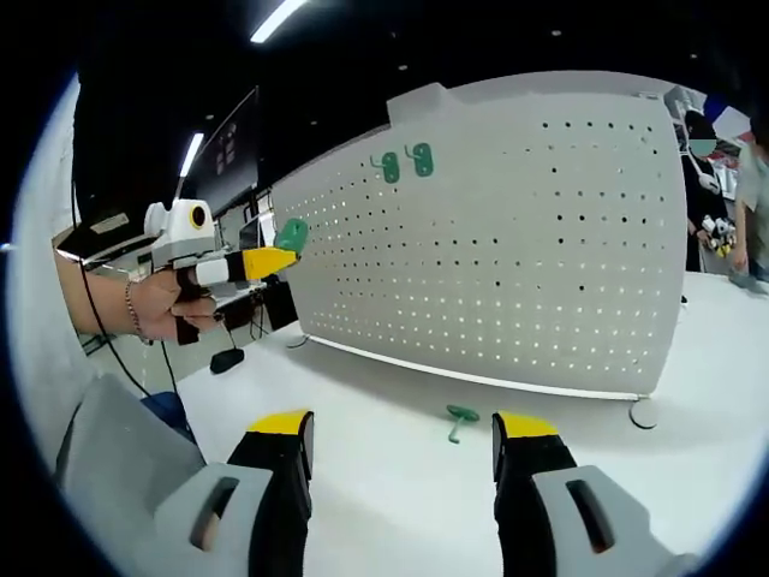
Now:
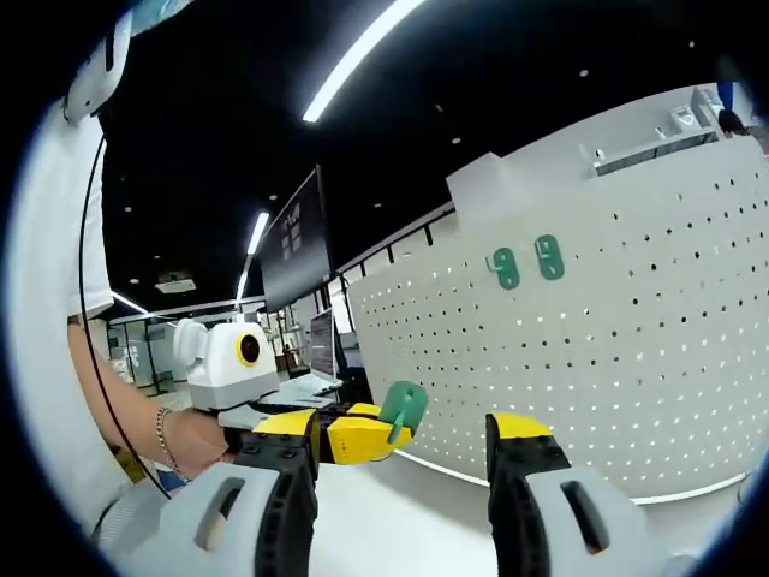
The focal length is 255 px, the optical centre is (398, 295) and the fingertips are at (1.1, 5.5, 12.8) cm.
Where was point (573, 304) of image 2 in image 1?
[453, 205]
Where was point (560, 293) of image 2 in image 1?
[436, 191]
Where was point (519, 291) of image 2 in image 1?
[399, 184]
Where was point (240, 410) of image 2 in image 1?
[187, 263]
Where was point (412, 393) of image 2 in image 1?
[298, 228]
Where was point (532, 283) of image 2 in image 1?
[409, 178]
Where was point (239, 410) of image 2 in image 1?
[186, 263]
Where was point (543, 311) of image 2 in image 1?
[426, 208]
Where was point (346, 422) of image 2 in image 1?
[256, 249]
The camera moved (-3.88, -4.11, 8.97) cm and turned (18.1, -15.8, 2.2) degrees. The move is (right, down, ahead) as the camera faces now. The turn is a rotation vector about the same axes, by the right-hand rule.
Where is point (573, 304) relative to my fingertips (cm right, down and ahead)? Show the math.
In image 1: (453, 205)
Lens distortion: too large to triangulate
Depth ≈ 20.2 cm
Right of the camera ≈ 16.8 cm
Down from the camera ≈ 0.9 cm
From the fingertips = (right, down, depth) - fingertips = (16.8, 0.9, 20.2) - (1.1, 5.5, 12.8) = (15.7, -4.6, 7.4) cm
Between the fingers? no
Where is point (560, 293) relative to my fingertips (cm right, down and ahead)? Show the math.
In image 1: (436, 191)
Lens distortion: too large to triangulate
Depth ≈ 21.3 cm
Right of the camera ≈ 15.9 cm
Down from the camera ≈ -0.2 cm
From the fingertips = (right, down, depth) - fingertips = (15.9, -0.2, 21.3) - (1.1, 5.5, 12.8) = (14.8, -5.7, 8.5) cm
Between the fingers? no
